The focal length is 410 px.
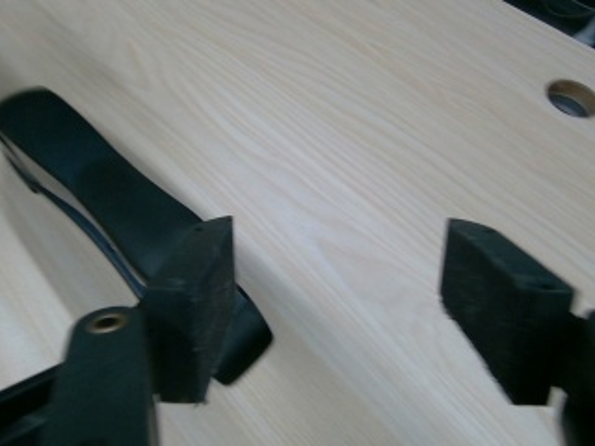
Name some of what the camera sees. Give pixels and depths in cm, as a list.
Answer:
- stapler (97, 190): 22.3 cm

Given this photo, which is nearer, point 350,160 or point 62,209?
point 62,209

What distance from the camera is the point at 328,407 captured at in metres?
0.221

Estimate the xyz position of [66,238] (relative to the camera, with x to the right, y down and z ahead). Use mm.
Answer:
(-152, 10, 268)

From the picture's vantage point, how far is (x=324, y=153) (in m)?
0.312

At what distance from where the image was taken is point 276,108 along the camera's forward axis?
33.4 cm

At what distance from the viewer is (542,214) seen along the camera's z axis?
0.290 meters

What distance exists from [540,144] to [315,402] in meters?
0.270

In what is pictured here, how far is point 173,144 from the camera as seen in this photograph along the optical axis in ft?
1.021

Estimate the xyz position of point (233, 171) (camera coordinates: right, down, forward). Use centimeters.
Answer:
(-4.7, -3.8, 30.0)

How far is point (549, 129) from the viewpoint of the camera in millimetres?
334

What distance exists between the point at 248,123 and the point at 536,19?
1.077 ft

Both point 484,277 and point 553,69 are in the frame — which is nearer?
point 484,277

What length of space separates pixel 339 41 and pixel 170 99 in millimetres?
168

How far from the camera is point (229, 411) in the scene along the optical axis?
8.61 inches

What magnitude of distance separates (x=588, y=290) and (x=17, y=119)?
0.382m

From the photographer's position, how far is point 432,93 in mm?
351
